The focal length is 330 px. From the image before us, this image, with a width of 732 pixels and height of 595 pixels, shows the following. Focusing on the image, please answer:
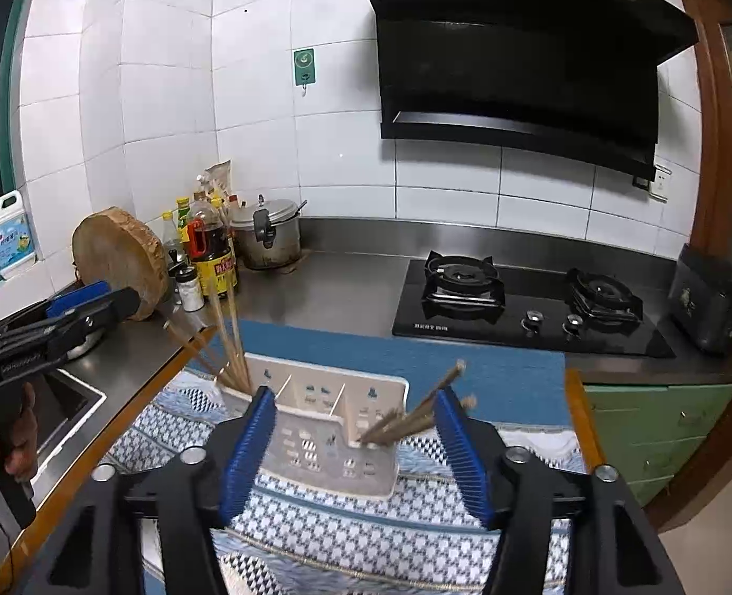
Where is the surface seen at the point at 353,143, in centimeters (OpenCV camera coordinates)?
(-3.5, -48.5, 94.3)

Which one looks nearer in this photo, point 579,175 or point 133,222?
point 133,222

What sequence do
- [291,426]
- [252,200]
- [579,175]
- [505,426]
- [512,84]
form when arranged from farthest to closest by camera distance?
[252,200] > [579,175] > [512,84] > [505,426] > [291,426]

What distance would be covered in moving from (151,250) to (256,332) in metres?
0.33

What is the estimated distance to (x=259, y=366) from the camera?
1.134ft

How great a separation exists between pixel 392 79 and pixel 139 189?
77.1 cm

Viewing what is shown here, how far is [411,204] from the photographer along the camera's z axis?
3.275 feet

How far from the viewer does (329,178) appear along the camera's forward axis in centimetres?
101.3

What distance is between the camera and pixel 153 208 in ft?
2.57

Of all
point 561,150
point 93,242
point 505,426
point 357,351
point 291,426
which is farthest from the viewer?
point 561,150

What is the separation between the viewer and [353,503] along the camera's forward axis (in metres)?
0.32

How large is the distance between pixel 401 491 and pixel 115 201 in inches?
39.58

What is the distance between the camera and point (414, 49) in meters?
0.70

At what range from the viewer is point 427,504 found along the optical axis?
0.31 m

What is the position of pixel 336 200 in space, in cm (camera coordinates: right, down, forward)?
(-9.5, -32.4, 104.5)

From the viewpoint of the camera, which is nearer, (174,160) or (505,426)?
(505,426)

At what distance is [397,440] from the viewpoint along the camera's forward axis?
0.26 metres

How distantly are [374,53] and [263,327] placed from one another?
853 millimetres

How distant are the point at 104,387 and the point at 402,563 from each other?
0.63m

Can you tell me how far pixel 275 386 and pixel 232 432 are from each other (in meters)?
0.28

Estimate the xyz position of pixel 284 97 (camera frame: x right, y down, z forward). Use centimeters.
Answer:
(-26.1, -66.3, 90.4)

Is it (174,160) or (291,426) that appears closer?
(291,426)

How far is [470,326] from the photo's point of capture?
68.2 centimetres
